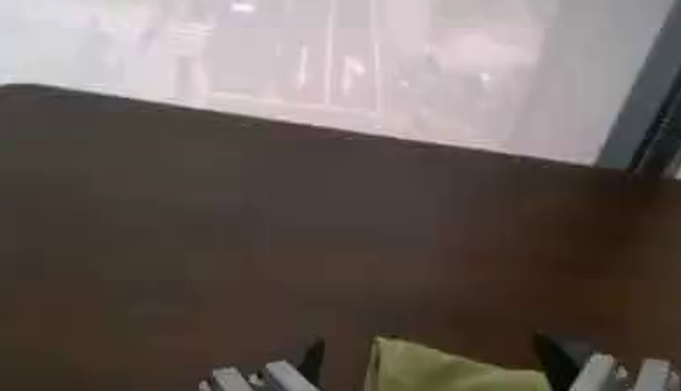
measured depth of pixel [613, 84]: 0.529 m
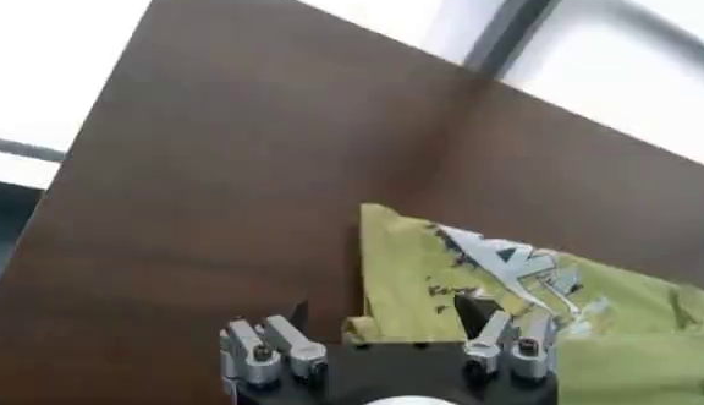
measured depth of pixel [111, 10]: 0.598 m
